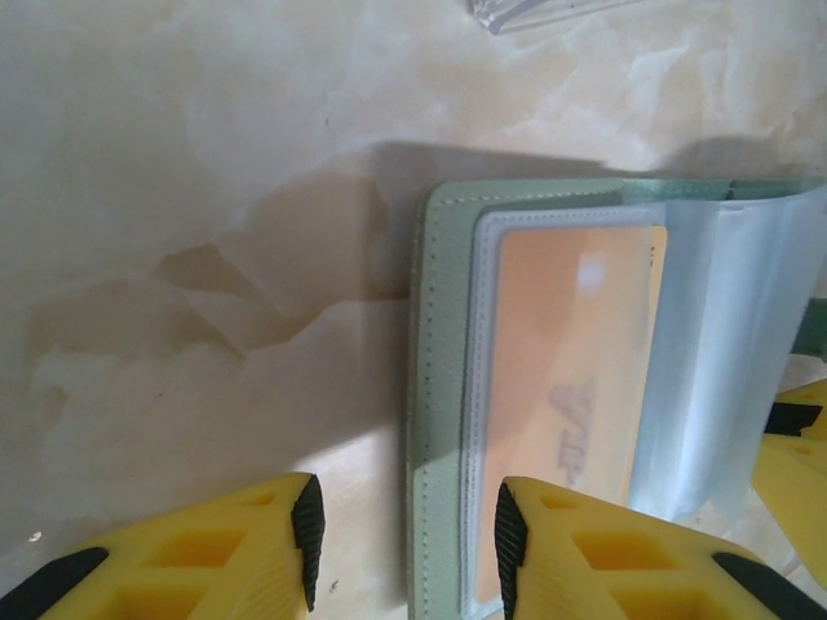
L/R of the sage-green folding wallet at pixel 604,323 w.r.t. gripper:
Right
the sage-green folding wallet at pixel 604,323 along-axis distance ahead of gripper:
0.04m
